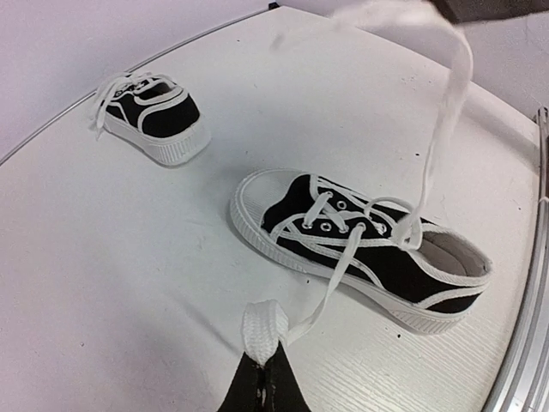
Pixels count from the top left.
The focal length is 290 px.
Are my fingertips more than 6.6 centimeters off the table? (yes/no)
Yes
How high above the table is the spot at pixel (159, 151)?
3 centimeters
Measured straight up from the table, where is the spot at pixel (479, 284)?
8 centimeters
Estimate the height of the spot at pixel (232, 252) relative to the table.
0 centimeters
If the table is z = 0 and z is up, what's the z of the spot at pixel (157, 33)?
3 centimeters
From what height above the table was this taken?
25 centimeters
